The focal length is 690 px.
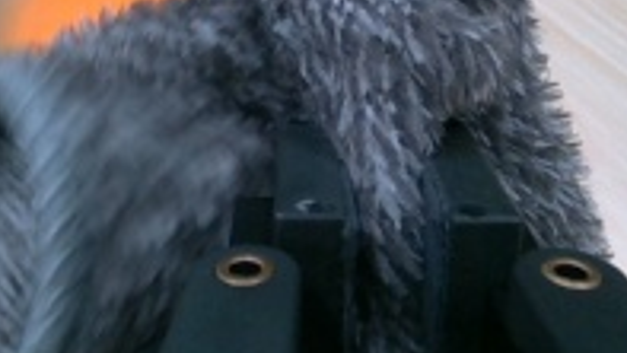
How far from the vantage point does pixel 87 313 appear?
8.3 centimetres

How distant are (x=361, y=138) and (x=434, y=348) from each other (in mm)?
25

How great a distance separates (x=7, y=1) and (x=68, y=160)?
24.4 centimetres

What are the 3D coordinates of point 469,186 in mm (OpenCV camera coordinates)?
(17, 1, 78)

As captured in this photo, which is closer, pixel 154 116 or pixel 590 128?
pixel 154 116

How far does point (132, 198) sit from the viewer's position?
3.25 inches

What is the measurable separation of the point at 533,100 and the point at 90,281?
6.4 centimetres

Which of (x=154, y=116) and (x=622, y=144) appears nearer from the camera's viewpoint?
(x=154, y=116)

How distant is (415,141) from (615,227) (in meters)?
0.160

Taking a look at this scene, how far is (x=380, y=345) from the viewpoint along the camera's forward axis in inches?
3.28

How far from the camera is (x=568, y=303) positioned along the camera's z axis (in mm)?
67

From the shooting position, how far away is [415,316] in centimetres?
8.4

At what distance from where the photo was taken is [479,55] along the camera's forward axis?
0.288ft

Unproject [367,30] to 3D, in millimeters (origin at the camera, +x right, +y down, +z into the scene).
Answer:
(6, -17, 79)

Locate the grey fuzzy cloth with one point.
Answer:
(326, 109)

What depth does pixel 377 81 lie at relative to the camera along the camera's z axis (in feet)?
0.263

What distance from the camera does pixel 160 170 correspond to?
0.084m
